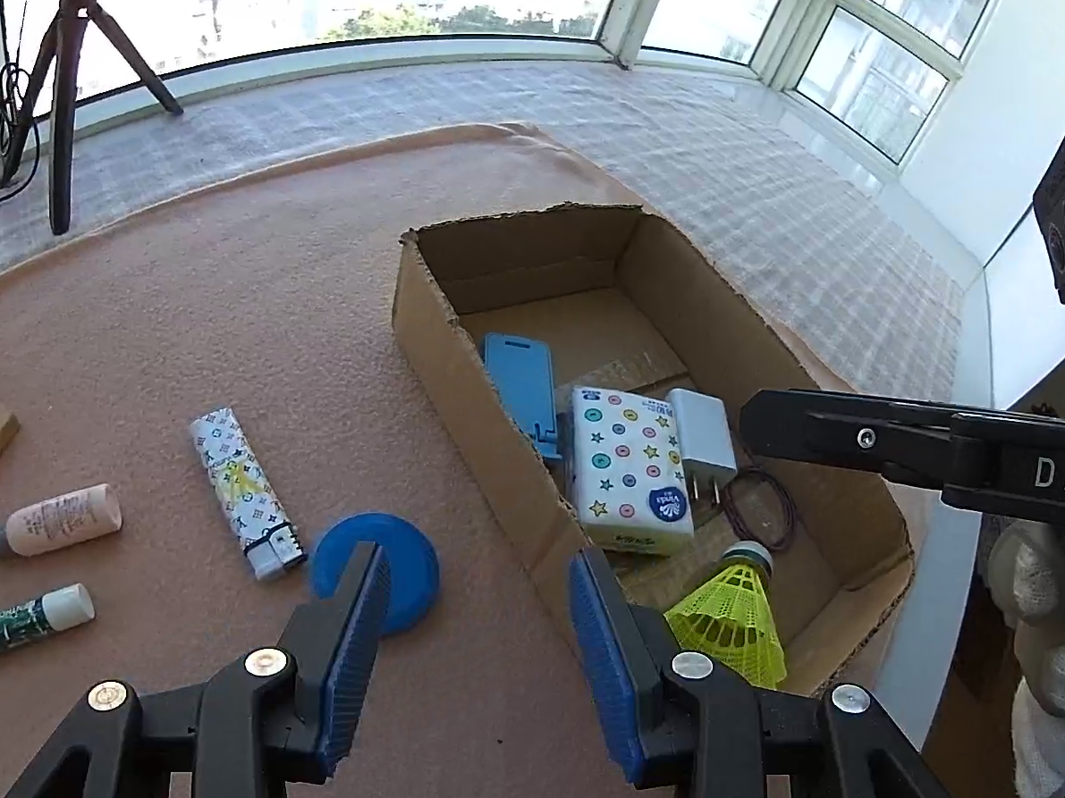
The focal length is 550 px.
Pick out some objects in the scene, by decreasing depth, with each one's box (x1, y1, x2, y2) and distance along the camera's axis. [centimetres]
cardboard box: [393, 205, 913, 693]; 34.7 cm
white power adapter: [666, 389, 739, 500]; 25.4 cm
blue round lid: [309, 512, 440, 635]; 20.9 cm
yellow shuttlecock: [665, 542, 786, 689]; 16.8 cm

